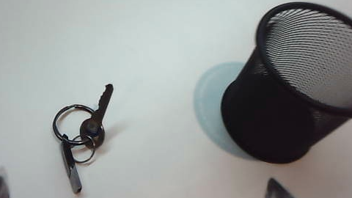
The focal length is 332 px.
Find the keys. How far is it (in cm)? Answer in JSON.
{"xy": [82, 135], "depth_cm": 25.5}
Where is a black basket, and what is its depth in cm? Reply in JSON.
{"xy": [307, 82], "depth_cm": 27.7}
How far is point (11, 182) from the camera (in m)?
0.233
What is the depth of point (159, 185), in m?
0.246
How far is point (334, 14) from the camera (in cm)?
24.4
